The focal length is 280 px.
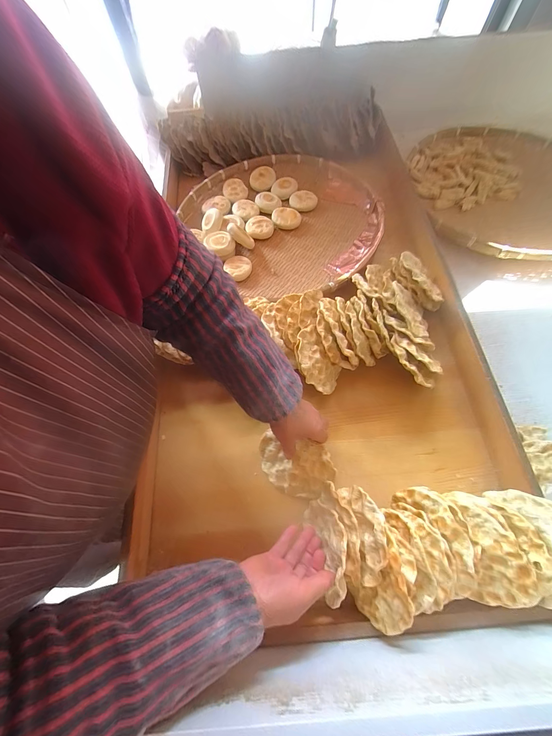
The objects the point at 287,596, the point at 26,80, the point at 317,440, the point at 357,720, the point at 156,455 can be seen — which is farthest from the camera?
the point at 156,455

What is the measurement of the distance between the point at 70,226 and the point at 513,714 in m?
0.50

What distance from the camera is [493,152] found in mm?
916

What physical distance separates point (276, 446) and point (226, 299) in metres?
0.27

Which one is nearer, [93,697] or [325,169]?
[93,697]

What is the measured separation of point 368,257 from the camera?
2.098 feet

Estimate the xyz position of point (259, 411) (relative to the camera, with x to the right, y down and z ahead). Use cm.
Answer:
(-2.4, 6.1, 39.6)

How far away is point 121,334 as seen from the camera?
0.729 ft

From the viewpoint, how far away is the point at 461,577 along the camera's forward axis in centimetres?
35.8

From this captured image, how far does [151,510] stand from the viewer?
0.49 metres

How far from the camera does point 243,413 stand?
0.54m

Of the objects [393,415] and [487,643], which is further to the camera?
[393,415]

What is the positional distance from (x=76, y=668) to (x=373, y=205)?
910 millimetres

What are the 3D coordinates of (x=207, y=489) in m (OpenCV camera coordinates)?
(-0.122, 0.217, 0.505)

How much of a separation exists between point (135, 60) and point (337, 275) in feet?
2.35

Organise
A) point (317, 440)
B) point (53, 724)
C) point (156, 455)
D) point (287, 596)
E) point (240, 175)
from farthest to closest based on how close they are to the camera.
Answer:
point (240, 175), point (156, 455), point (317, 440), point (287, 596), point (53, 724)

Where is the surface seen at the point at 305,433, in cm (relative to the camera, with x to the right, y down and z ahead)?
(4.4, 9.9, 43.0)

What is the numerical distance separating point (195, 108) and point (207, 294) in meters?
0.89

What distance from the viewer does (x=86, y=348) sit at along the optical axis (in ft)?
0.66

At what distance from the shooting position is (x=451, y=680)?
279mm

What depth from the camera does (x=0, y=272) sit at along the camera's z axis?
144 millimetres

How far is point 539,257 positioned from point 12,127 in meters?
0.92

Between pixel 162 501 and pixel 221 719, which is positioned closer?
pixel 221 719
